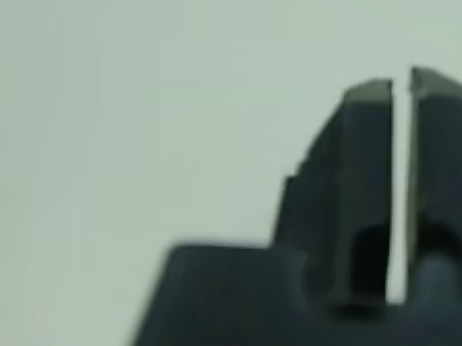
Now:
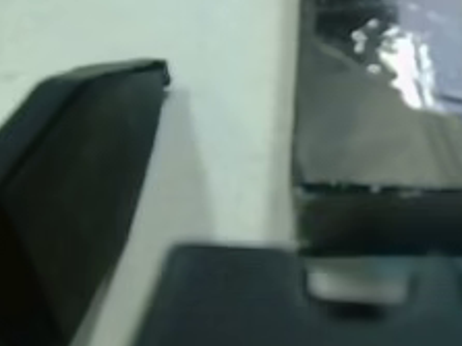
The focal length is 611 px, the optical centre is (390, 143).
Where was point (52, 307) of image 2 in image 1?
out of view
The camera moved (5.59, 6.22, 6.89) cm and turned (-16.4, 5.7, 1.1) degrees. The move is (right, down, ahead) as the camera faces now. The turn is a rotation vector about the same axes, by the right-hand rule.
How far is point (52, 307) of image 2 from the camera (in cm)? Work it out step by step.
Same point in image 1: out of view, so can't triangulate
Depth by eye ≈ 8.0 cm
